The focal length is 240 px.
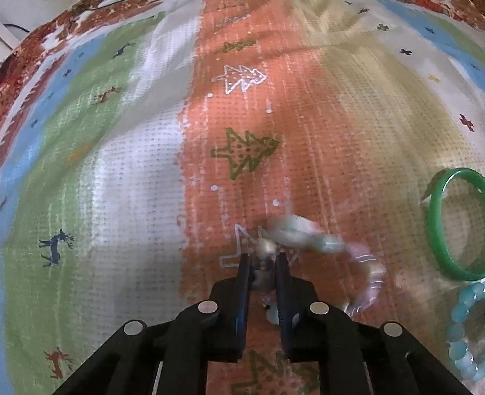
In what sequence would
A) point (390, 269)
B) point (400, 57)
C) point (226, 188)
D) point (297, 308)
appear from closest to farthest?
point (297, 308) < point (390, 269) < point (226, 188) < point (400, 57)

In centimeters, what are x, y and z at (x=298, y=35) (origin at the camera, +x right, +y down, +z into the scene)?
(5.7, -17.5, 21.2)

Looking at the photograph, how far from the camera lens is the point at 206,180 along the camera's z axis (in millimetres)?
140

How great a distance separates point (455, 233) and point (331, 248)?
0.08 meters

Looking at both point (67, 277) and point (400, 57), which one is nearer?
point (67, 277)

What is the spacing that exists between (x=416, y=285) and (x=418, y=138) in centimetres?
10.2

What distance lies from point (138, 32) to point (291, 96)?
28.5 cm

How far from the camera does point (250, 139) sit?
0.492 ft

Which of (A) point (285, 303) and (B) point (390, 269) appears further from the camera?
(B) point (390, 269)

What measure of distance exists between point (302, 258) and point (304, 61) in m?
0.17

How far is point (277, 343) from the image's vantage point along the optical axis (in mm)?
96

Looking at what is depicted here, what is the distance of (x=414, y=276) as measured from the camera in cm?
9.7

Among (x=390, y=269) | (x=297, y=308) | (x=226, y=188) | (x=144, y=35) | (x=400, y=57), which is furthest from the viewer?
(x=144, y=35)

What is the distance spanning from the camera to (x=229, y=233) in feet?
0.41

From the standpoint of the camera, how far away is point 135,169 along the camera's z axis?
0.490 ft

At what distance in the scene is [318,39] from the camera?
0.676ft

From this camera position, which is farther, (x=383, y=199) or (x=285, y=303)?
(x=383, y=199)

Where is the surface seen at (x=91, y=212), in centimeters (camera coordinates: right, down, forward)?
(-10.2, 0.9, 13.9)

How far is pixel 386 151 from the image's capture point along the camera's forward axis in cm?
13.2

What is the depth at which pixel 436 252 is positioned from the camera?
0.10 m

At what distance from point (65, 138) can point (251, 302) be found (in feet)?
0.73

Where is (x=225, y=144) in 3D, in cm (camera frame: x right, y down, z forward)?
(-1.1, -3.3, 15.0)

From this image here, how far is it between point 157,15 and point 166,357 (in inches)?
17.31
